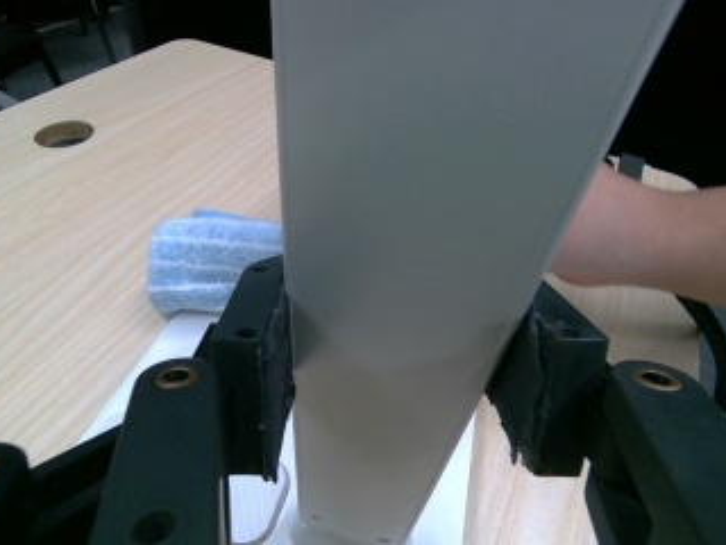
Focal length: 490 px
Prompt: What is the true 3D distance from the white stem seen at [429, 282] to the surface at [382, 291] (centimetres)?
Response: 0.8 cm

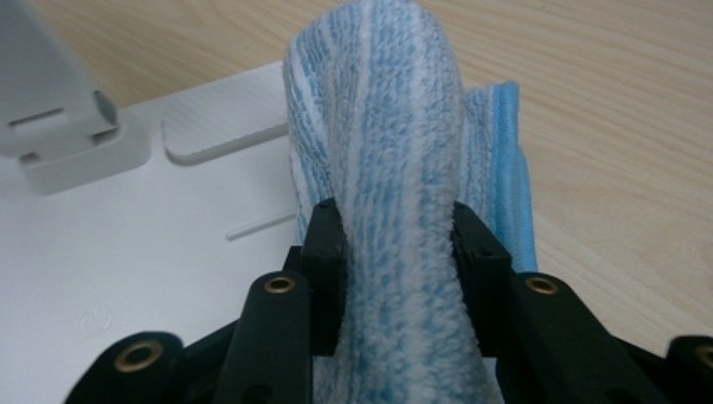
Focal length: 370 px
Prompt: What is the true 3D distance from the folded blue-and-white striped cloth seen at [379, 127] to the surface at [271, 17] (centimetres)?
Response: 18.7 cm

